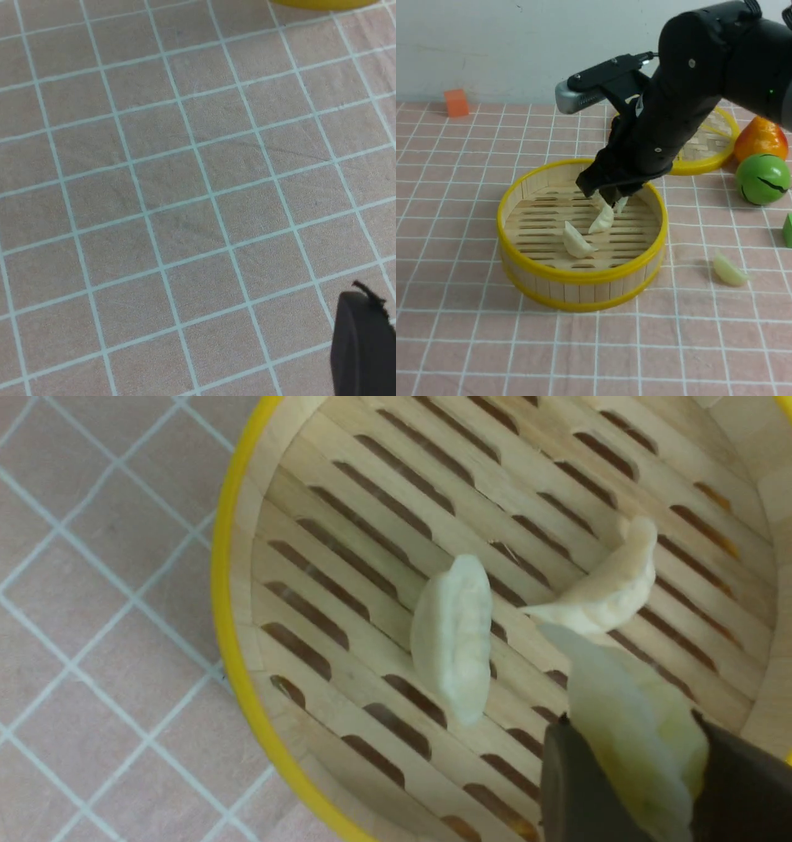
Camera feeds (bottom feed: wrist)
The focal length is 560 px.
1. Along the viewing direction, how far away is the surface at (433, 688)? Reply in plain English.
The camera sees the surface at (433, 688) at a depth of 21.2 centimetres.
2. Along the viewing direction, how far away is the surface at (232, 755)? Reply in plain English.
The camera sees the surface at (232, 755) at a depth of 25.1 centimetres.
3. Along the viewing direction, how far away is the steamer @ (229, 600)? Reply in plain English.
The camera sees the steamer @ (229, 600) at a depth of 19.1 centimetres.
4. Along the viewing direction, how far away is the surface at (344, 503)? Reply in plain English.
The camera sees the surface at (344, 503) at a depth of 23.0 centimetres.
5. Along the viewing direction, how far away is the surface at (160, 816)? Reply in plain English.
The camera sees the surface at (160, 816) at a depth of 24.9 centimetres.
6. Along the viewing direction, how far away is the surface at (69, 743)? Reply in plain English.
The camera sees the surface at (69, 743) at a depth of 25.1 centimetres.
